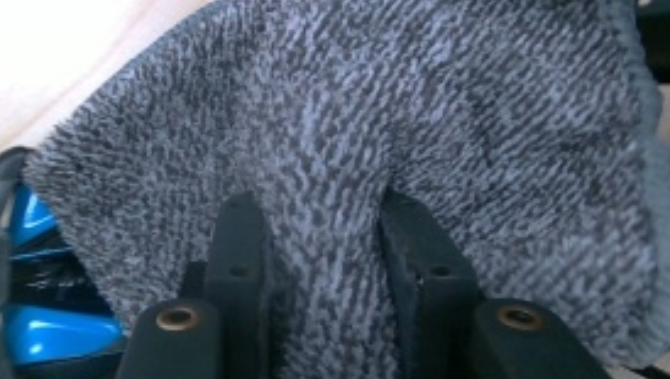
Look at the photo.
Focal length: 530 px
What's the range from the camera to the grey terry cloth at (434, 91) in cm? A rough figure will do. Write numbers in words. ten centimetres
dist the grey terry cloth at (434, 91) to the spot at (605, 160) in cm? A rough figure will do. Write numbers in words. three centimetres
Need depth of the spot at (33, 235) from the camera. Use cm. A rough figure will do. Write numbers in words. fourteen centimetres
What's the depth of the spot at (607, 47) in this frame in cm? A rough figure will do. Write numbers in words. ten centimetres
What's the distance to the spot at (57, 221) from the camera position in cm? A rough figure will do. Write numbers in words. thirteen centimetres
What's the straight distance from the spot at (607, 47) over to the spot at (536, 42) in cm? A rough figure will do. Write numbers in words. one centimetre
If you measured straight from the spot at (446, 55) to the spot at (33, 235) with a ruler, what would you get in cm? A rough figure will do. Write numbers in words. eleven centimetres
